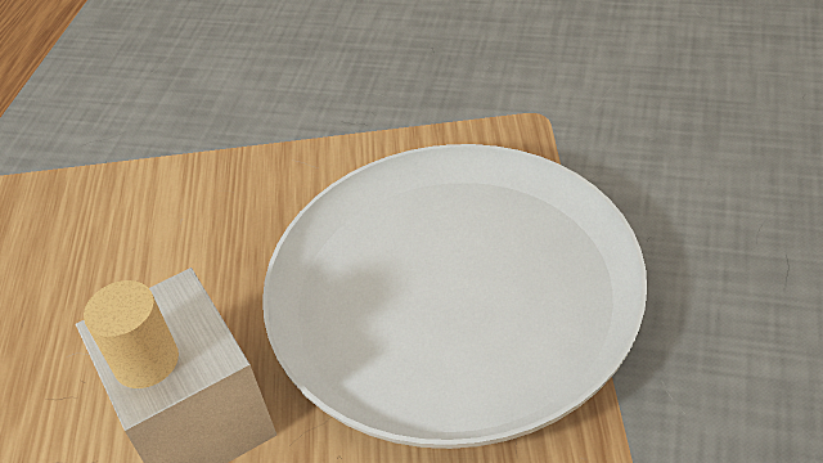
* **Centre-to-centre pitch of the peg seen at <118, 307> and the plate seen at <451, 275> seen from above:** 151 millimeters
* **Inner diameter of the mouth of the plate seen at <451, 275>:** 188 millimeters
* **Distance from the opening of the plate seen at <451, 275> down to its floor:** 16 millimeters
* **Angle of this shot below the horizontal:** 48 degrees
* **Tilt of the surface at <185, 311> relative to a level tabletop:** 0 degrees
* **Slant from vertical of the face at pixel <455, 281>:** 90 degrees
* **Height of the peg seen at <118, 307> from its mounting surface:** 38 millimeters
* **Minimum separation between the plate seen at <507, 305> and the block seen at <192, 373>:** 16 millimeters
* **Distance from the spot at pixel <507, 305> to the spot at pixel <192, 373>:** 164 millimeters
